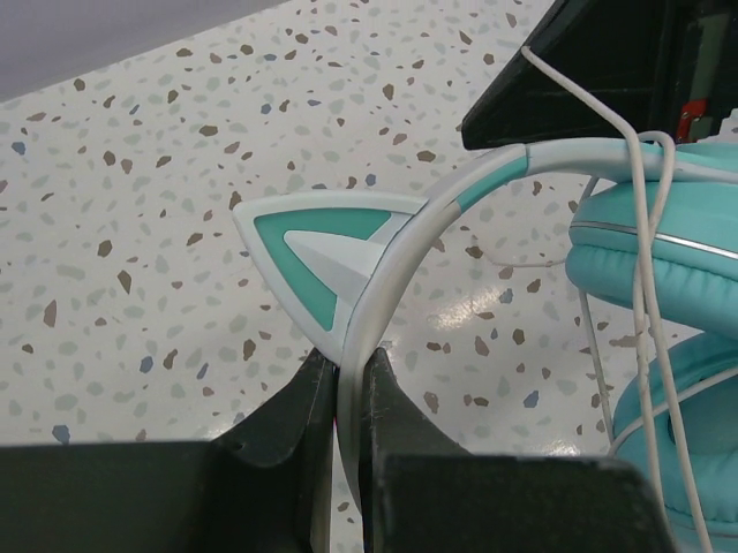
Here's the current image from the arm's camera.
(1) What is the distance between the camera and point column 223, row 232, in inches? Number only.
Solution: 18.5
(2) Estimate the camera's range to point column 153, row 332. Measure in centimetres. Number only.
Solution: 43.1
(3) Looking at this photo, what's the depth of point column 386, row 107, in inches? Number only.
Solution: 21.1
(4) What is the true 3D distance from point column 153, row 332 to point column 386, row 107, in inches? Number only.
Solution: 14.1
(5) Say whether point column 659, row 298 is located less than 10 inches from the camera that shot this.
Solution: yes
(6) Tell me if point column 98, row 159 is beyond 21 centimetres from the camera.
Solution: yes
